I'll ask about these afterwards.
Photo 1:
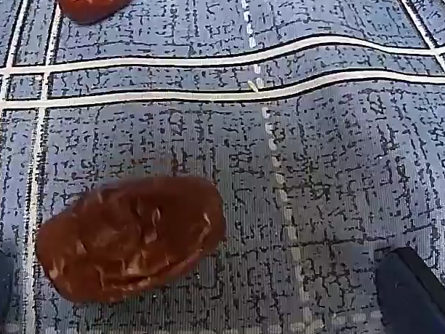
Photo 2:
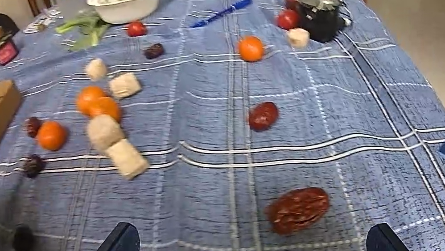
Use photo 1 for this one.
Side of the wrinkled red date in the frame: left.
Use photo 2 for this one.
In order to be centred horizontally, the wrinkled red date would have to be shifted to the left.
